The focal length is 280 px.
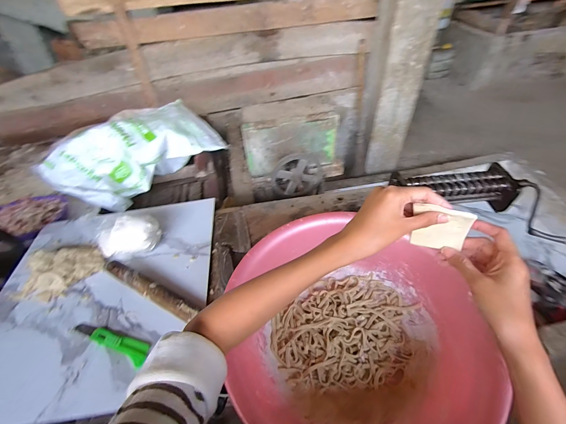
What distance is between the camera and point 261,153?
108.0 centimetres

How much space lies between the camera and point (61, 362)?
0.522 metres

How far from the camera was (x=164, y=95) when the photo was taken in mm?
1576

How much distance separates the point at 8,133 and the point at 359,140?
2.050 m

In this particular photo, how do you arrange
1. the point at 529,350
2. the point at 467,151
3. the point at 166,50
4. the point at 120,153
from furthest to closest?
the point at 467,151
the point at 166,50
the point at 120,153
the point at 529,350

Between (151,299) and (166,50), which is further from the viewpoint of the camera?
(166,50)

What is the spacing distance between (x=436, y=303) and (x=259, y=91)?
1.546 meters

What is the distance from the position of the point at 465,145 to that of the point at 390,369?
233.7 cm

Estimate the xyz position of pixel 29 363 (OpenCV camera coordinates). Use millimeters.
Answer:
(-483, 289, 531)

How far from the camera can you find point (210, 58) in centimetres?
153.0

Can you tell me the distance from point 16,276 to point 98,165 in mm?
625

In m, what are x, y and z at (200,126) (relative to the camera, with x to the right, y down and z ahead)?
(-0.384, -0.395, 1.300)

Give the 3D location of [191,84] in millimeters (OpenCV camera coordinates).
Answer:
(-522, -726, 1593)

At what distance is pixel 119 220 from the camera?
2.201 feet

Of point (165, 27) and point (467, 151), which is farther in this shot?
point (467, 151)

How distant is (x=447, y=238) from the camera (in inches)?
12.95

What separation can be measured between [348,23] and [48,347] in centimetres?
182.5

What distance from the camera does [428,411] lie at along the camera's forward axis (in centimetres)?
40.6

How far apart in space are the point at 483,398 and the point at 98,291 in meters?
0.727

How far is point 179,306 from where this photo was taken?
552 millimetres

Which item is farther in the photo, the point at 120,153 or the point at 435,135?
the point at 435,135

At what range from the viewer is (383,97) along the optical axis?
5.453ft

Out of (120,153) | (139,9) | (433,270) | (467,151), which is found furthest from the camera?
(467,151)
